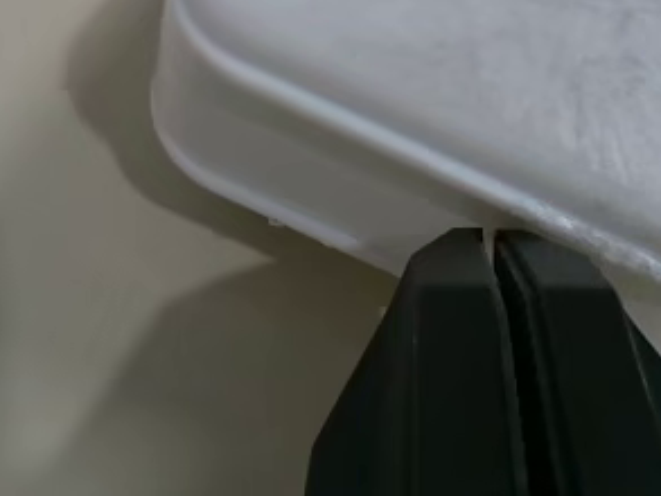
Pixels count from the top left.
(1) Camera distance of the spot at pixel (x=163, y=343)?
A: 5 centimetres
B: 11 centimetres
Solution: B: 11 centimetres
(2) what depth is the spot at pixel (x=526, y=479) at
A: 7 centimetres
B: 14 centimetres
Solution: A: 7 centimetres
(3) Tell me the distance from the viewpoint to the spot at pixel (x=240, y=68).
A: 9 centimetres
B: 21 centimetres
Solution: A: 9 centimetres
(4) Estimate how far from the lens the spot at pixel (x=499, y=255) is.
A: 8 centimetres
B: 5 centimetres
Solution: A: 8 centimetres
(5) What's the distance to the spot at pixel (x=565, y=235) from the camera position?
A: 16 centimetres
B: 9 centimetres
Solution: B: 9 centimetres
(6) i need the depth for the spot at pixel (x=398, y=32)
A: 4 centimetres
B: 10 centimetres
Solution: B: 10 centimetres
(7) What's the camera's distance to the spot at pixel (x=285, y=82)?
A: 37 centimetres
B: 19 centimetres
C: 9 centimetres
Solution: C: 9 centimetres
